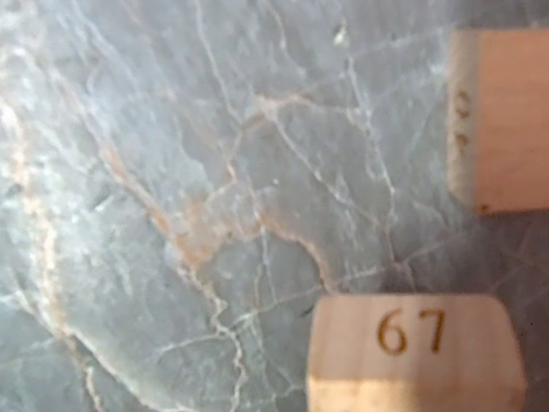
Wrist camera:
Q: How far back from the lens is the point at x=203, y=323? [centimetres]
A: Approx. 9.7 cm
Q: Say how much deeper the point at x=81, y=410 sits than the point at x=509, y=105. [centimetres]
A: Approx. 3.3 cm
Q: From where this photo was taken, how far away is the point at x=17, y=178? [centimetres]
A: Approx. 9.1 cm
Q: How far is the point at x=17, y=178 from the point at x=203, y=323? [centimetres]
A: Approx. 3.6 cm
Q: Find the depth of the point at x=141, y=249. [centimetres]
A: Approx. 9.3 cm
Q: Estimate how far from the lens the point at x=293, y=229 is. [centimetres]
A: Approx. 9.2 cm
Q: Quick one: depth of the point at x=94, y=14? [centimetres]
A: Approx. 8.4 cm
